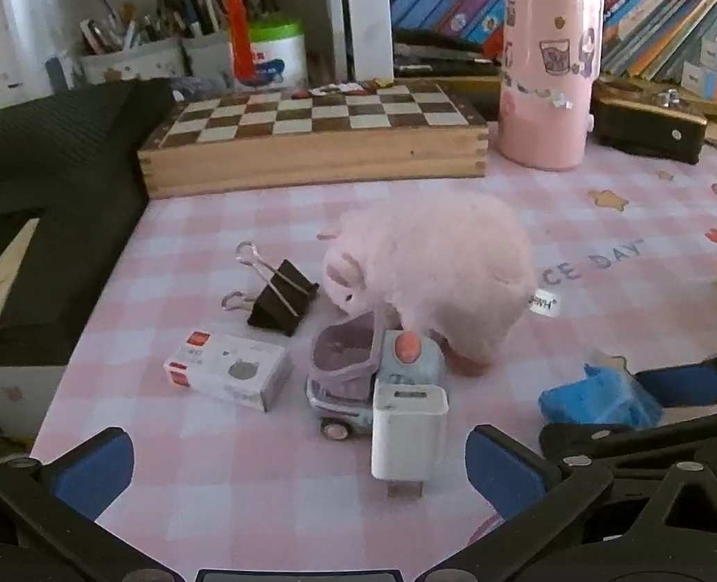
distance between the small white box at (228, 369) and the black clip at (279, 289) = 2.4 inches
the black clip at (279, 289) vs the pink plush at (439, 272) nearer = the pink plush
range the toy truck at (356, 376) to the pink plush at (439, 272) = 2.4 inches
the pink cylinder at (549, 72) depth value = 15.0 inches
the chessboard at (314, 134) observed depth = 15.2 inches
